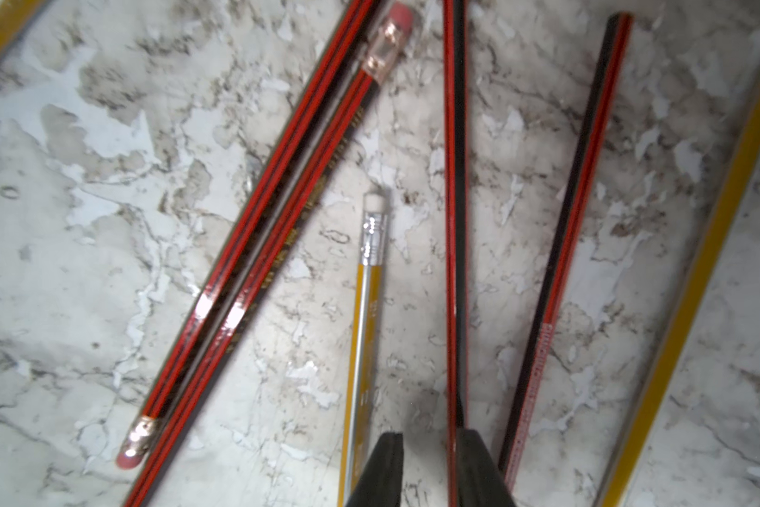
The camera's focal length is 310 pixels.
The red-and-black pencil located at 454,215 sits 6.8 centimeters from the gripper's fingertips.
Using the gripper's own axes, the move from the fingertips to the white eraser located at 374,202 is 1.4 centimeters to the left, 6.5 centimeters up and 2.7 centimeters forward.
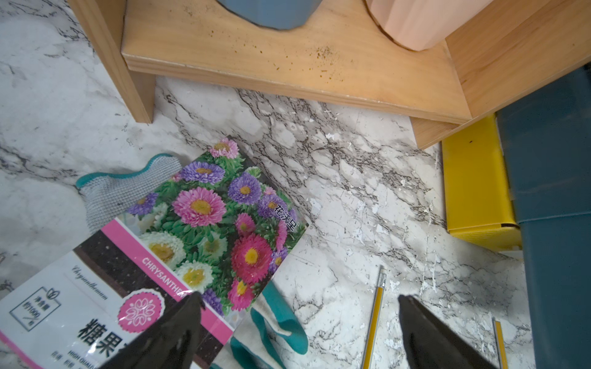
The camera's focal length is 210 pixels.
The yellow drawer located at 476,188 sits 28.3 centimeters from the gripper's fingertips.
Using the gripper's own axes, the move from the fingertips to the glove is 12.5 centimeters to the left, 2.2 centimeters up and 6.9 centimeters forward.
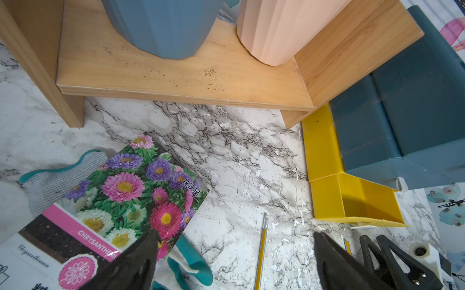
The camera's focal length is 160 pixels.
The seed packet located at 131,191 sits 13.9 centimeters from the gripper's fingertips.
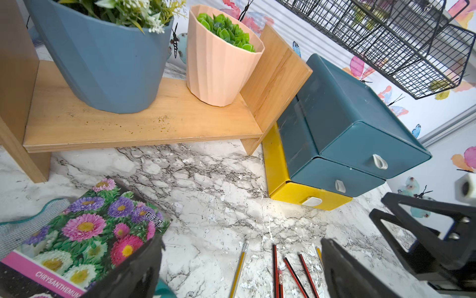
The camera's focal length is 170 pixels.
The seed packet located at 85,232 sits 21.4 centimeters from the gripper's fingertips.
